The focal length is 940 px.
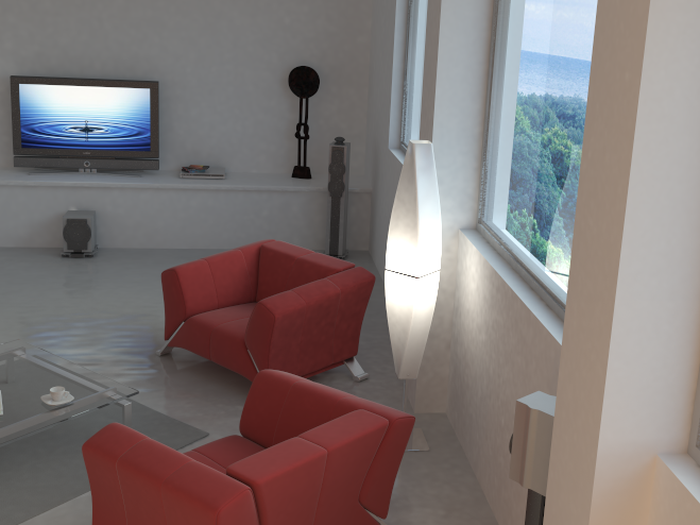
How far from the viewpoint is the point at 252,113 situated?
9564 millimetres

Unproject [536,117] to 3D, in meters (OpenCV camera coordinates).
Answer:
(0.92, -0.71, 4.57)

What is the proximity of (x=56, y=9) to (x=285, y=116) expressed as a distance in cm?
240

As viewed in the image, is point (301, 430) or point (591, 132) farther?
point (301, 430)

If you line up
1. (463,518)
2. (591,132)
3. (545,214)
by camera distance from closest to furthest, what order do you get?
(591,132) < (545,214) < (463,518)

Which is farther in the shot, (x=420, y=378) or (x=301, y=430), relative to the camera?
(x=420, y=378)

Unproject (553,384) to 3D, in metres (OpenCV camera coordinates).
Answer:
(0.86, 0.51, 3.94)

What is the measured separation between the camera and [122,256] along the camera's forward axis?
893 centimetres

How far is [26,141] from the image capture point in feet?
30.1

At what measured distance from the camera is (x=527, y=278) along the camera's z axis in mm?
4628

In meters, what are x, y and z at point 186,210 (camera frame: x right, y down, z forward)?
(-1.57, -0.50, 9.17)

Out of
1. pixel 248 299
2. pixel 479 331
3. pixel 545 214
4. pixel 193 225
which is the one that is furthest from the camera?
pixel 193 225

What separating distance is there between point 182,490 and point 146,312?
3.97 m

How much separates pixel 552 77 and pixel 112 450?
2.56 metres

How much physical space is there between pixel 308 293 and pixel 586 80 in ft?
8.58

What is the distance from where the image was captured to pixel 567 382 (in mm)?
3206

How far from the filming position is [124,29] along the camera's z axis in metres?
9.19

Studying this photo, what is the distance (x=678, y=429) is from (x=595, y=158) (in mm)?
896

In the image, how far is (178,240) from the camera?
925 centimetres

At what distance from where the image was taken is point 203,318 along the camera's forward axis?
248 inches

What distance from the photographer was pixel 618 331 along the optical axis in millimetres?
2831

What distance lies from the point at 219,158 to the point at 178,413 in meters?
4.32

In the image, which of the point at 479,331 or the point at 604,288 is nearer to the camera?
the point at 604,288
